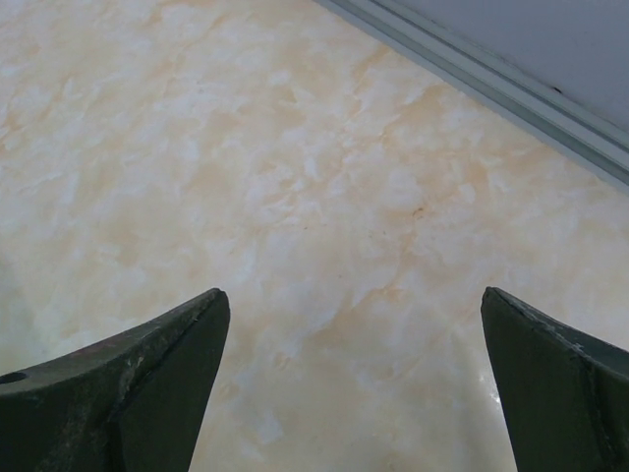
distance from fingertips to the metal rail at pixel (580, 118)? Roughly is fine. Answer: ~7 inches
